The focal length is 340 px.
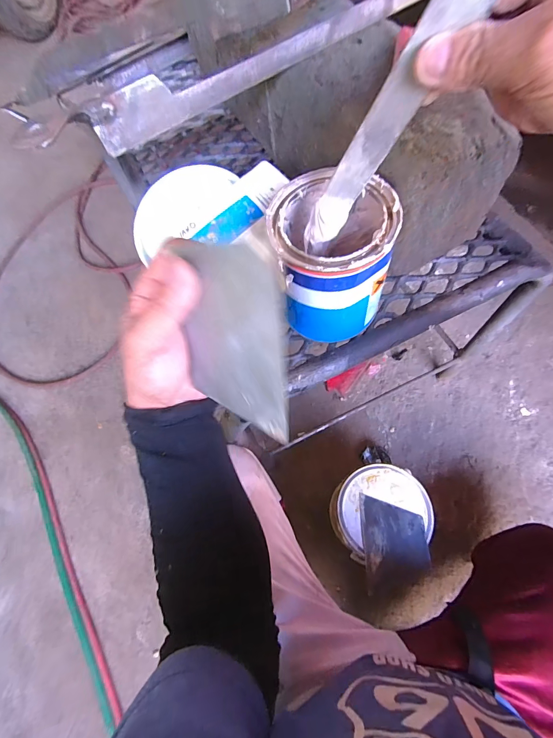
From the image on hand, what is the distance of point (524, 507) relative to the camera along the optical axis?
71.9 centimetres

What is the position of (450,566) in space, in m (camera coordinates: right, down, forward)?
(0.354, 0.401, 0.699)

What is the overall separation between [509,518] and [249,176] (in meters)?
0.802

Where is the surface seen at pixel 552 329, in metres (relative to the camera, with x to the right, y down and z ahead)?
(0.669, -0.096, 0.833)

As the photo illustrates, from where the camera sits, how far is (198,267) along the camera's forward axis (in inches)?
7.87

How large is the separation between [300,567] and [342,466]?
416 mm

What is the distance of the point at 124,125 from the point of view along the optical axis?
0.945 feet

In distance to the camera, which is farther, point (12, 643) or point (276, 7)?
point (12, 643)

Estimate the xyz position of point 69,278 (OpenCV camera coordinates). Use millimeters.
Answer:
(-661, -288, 1095)

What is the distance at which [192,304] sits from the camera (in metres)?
0.209

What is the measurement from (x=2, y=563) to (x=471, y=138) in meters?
1.104

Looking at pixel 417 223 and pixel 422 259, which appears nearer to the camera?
pixel 417 223

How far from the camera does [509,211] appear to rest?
3.146ft

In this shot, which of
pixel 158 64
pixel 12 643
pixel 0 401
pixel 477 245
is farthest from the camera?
pixel 0 401

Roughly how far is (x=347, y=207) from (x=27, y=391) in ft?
3.235

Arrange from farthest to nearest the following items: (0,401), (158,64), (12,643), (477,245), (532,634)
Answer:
(0,401) → (12,643) → (158,64) → (532,634) → (477,245)

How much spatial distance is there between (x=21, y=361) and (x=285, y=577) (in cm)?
95.7

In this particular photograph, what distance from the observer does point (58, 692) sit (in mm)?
663

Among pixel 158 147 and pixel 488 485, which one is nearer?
pixel 158 147

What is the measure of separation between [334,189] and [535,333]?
2.717 ft

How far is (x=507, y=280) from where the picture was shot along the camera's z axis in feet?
1.192

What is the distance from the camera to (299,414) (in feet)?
2.615

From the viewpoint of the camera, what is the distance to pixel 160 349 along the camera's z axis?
219mm
